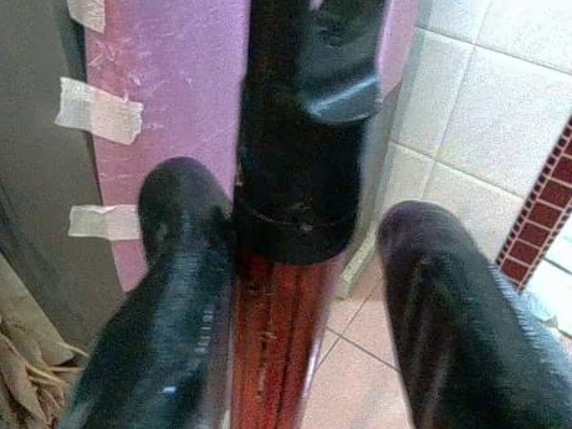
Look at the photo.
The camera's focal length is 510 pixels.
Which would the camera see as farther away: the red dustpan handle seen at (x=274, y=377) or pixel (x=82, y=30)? Pixel (x=82, y=30)
